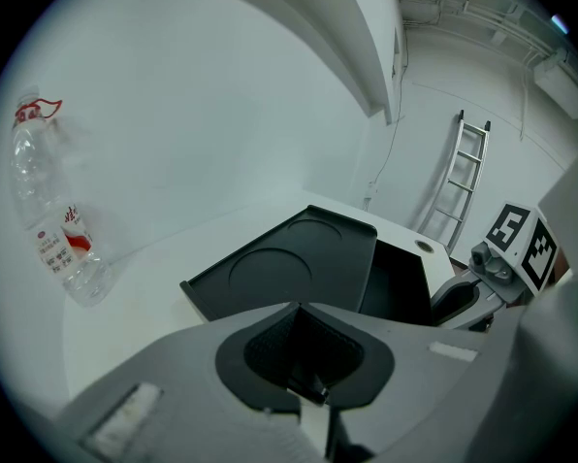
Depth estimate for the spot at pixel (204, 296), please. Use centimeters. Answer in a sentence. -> From where the picture was taken, the spot at pixel (204, 296) is about 10.8 cm away.
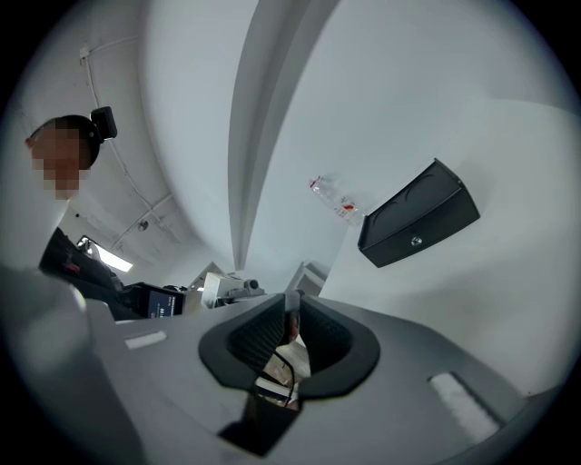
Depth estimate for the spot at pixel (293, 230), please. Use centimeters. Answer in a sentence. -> From where the picture was taken, the spot at pixel (293, 230) is about 99.7 cm away.
